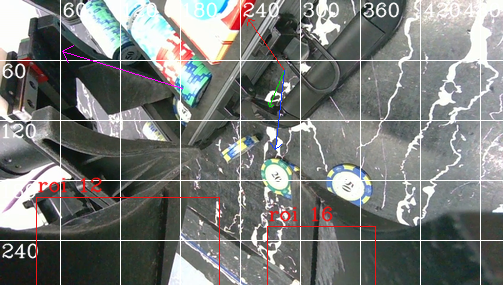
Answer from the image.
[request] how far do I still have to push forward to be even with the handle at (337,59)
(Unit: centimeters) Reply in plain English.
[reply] In the pointing direction, the distance still to close between the jaws and the handle at (337,59) is 7.8cm.
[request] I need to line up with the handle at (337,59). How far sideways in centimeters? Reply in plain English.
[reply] The horizontal offset in the image from the tool tip to the handle at (337,59) is 6.9cm right.
